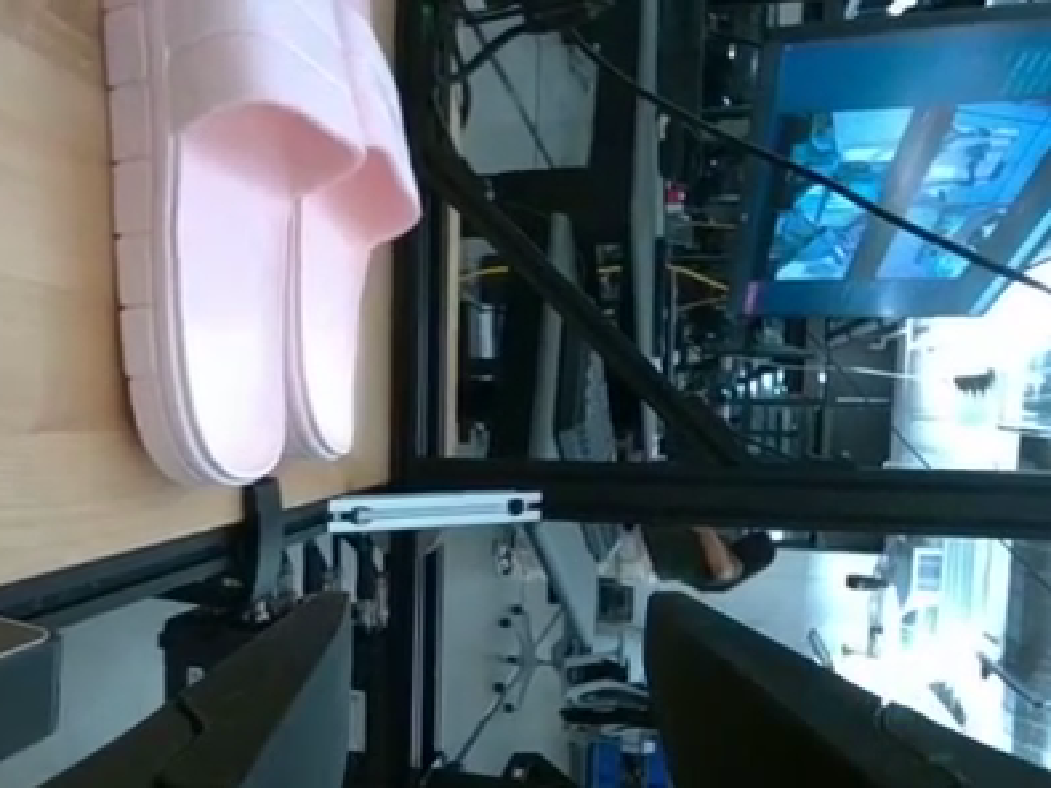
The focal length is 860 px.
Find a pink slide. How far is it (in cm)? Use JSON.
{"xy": [355, 214], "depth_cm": 41.5}
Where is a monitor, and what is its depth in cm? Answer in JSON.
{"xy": [969, 110], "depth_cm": 94.0}
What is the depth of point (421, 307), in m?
0.593
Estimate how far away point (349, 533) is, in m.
0.532
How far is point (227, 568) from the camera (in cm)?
39.5
